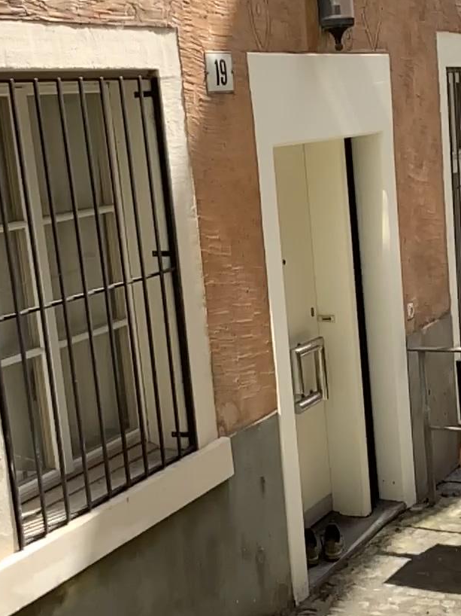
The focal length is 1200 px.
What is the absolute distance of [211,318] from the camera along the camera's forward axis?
15.7ft

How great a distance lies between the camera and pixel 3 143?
13.0 ft

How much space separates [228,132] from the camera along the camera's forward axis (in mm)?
4826

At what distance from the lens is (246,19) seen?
4.93m

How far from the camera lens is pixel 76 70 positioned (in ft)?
13.9

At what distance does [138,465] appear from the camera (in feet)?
15.0

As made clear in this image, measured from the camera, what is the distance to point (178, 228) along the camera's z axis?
4686 millimetres

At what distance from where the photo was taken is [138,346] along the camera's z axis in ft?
15.6

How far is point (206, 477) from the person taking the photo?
15.1 ft
